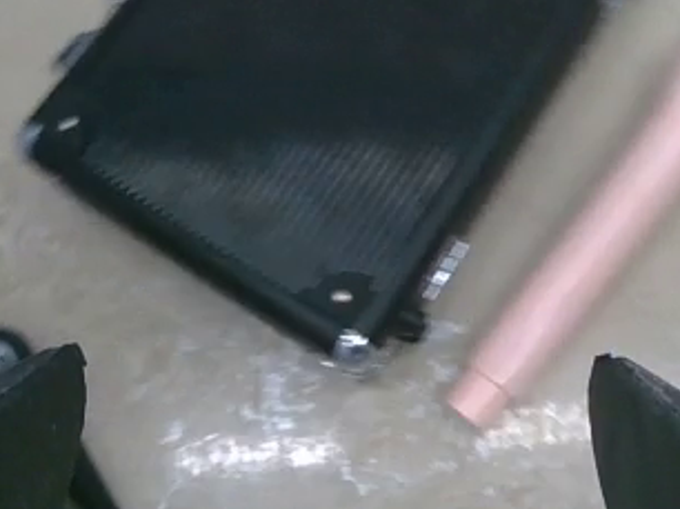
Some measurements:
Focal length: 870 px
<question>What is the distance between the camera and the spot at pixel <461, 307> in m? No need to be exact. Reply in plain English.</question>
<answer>About 0.43 m.</answer>
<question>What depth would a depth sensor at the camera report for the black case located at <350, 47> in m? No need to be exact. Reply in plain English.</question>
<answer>It's 0.41 m away.</answer>
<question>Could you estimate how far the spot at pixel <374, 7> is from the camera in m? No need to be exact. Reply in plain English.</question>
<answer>0.41 m, roughly.</answer>
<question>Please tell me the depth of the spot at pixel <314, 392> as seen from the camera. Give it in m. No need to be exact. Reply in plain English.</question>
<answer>The spot at pixel <314, 392> sits about 0.43 m away.</answer>
